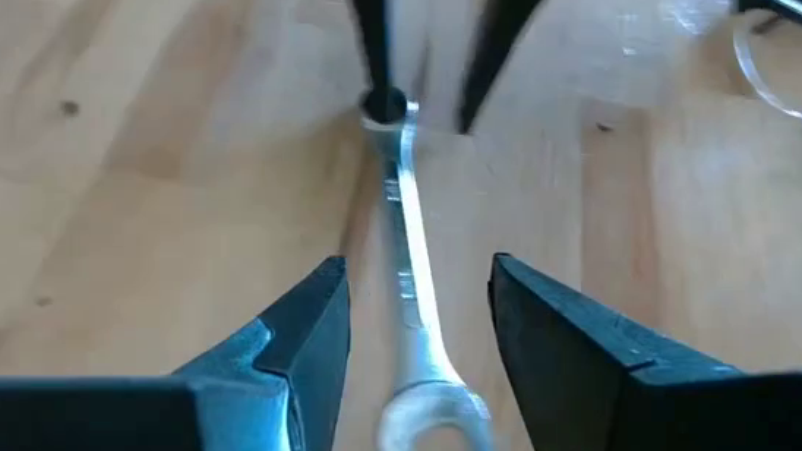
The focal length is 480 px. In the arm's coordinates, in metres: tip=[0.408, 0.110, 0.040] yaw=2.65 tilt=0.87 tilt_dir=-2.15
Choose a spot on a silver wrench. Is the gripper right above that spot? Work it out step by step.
Silver wrench: at (433, 403)
Where the gripper would land: (395, 328)
Error right in the image ≈ 0.011 m
Error up in the image ≈ -0.023 m
Image right, in the arm's axes = (cos(yaw), sin(yaw)) = (cos(2.65), sin(2.65)) = (-0.882, 0.472)
Image up, in the arm's axes = (-sin(yaw), cos(yaw)) = (-0.472, -0.882)
Move = error right · image right + error up · image up = 0.011 · (-0.882, 0.472) + (-0.023) · (-0.472, -0.882) = (0.001, 0.025) m
Goal = tip + move = (0.408, 0.110) + (0.001, 0.025) = (0.409, 0.135) m
Distance to move = √(0.001² + 0.025²) = 0.025 m
Lined up (within 0.02 m)? 0.025 ≥ 0.02, so no
